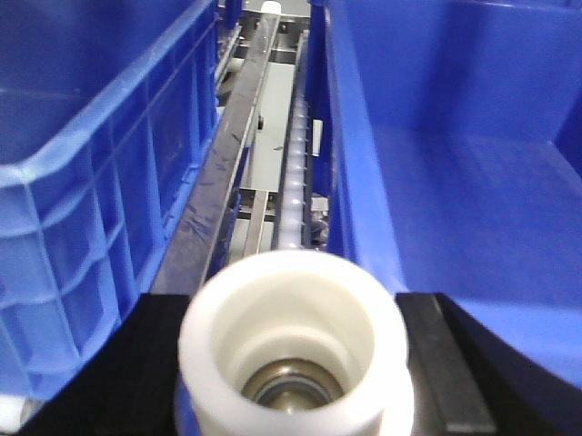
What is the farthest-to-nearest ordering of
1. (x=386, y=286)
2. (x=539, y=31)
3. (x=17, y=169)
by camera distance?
(x=539, y=31), (x=17, y=169), (x=386, y=286)

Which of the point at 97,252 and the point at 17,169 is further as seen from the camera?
the point at 97,252

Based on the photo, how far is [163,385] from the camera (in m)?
0.077

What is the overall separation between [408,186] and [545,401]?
1.440 ft

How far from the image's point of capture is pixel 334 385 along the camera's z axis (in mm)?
99

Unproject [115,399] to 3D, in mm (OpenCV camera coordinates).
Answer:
(-29, 32, 74)

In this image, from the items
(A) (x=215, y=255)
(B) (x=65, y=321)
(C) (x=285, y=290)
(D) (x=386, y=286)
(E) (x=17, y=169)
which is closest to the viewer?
(C) (x=285, y=290)

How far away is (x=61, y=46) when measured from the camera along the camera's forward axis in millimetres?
549

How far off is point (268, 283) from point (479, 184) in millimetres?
463

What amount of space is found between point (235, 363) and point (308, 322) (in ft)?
0.062

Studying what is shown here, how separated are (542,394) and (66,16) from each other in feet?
1.984

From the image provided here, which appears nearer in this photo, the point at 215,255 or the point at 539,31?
the point at 215,255

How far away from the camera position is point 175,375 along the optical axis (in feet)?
0.272

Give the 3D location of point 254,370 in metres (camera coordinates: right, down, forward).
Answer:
(-0.008, 0.038, 0.101)

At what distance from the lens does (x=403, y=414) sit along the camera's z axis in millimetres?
79

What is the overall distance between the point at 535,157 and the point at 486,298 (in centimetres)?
25.6

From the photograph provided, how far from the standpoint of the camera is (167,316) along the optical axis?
96mm

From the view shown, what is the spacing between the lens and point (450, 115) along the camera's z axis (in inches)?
22.43

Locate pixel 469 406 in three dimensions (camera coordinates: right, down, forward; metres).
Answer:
(0.029, 0.034, 0.074)

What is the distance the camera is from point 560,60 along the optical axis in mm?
518

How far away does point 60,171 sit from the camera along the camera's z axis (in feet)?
0.680

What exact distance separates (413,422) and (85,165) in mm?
200

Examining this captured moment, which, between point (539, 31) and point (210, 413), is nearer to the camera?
point (210, 413)
